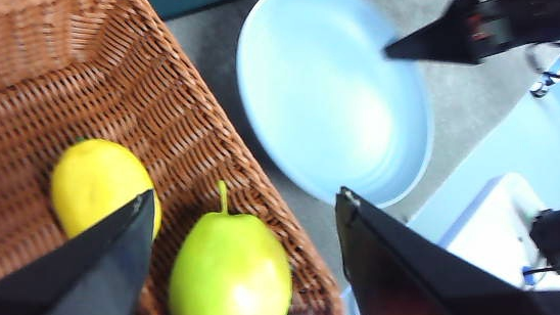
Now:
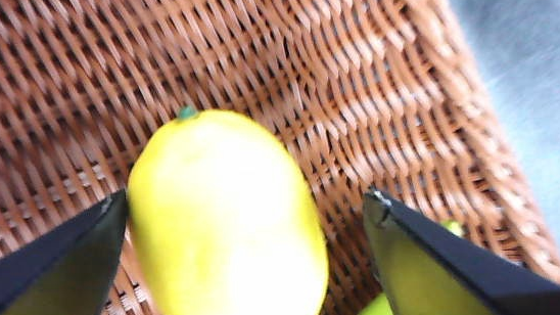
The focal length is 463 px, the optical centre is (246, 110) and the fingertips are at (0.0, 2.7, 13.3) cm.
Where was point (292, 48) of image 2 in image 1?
[140, 119]
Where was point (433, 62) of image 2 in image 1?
[205, 111]
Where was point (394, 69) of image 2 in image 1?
[189, 119]
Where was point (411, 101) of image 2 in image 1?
[200, 134]
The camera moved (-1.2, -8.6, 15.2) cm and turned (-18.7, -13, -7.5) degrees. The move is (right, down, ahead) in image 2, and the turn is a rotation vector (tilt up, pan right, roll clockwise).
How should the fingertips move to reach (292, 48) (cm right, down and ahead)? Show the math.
In image 1: (140, 119)
Lens distortion: small
Corrected for the turn = (140, 119) rotated by (18.7, 13, 7.5) degrees = (255, -43)
Parallax in y = -43 − 48 = -91 px
Pixels from centre = -43 − 110 = -153 px
Depth = (focal length × move down − pixels from centre × move ahead) ÷ parallax = (463 × (-8.6) − (-153) × 15.2) ÷ (-91) = (-3981.8 − (-2325.6)) ÷ (-91) = -1656.2 ÷ (-91) = 18.2 cm
Right of the camera = (x − centre x) × depth ÷ focal length = (292 − 246) × 18.2 ÷ 463 = 1.8 cm
Down from the camera = (y − centre y) × depth ÷ focal length = (48 − 110) × 18.2 ÷ 463 = -2.4 cm
Offset = (right, down, depth) − fingertips = (1.8, -2.4, 18.2) − (0.0, 2.7, 13.3) = (1.8, -5.1, 4.9) cm
Would the fingertips close on that exact spot? no
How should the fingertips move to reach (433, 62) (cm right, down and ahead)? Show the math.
In image 1: (205, 111)
Lens distortion: small
Corrected for the turn = (205, 111) rotated by (18.7, 13, 7.5) degrees = (323, -45)
Parallax in x = 323 − 433 = -110 px
Pixels from centre = 323 − 246 = 77 px
Depth = (focal length × move right − pixels from centre × move ahead) ÷ parallax = (463 × (-1.2) − 77 × 15.2) ÷ (-110) = (-555.6 − 1170.4) ÷ (-110) = -1726 ÷ (-110) = 15.7 cm
Right of the camera = (x − centre x) × depth ÷ focal length = (433 − 246) × 15.7 ÷ 463 = 6.3 cm
Down from the camera = (y − centre y) × depth ÷ focal length = (62 − 110) × 15.7 ÷ 463 = -1.6 cm
Offset = (right, down, depth) − fingertips = (6.3, -1.6, 15.7) − (0.0, 2.7, 13.3) = (6.3, -4.3, 2.4) cm
Would the fingertips close on that exact spot? no
